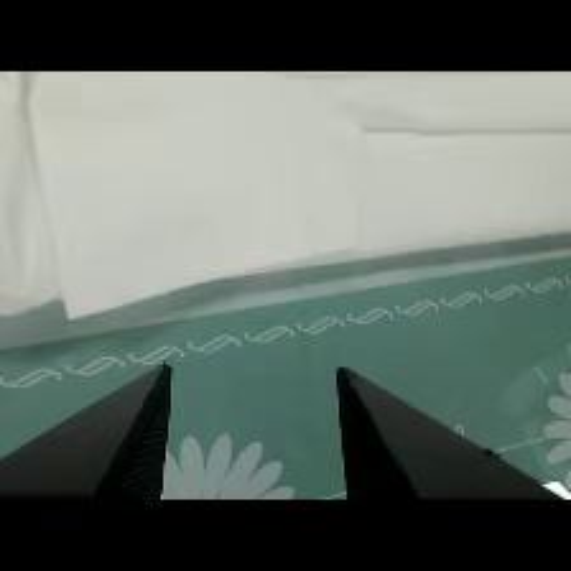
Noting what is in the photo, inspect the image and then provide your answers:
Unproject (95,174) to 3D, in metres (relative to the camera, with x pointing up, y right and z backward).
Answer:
(0.066, -0.093, -0.336)

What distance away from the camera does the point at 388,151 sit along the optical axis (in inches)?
15.40

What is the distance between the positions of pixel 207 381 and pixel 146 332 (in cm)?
4.6

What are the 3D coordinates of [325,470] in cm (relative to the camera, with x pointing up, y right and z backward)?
(-11.0, 3.7, -38.5)

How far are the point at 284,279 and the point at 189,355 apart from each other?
0.239 feet

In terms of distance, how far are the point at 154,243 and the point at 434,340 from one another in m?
0.195

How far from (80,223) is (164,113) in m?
0.078

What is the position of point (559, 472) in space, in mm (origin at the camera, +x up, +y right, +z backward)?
(-129, 213, -445)

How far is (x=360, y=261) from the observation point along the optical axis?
0.388m

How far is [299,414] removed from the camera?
379mm

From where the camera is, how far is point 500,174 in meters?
0.419

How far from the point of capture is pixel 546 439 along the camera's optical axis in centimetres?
44.1

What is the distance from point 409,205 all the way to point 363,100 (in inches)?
2.85

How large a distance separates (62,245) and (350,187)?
176 millimetres

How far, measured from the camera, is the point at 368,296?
0.391 metres

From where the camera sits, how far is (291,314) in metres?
0.375

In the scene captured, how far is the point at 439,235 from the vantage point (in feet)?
1.330

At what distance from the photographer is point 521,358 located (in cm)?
43.1
